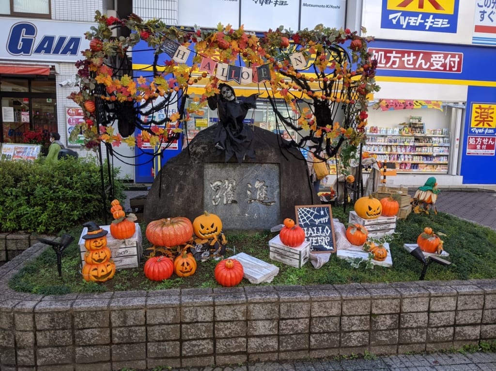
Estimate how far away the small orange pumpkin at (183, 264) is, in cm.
369.3
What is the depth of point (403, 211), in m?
5.973
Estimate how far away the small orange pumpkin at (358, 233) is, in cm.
443.8
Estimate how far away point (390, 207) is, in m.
5.008
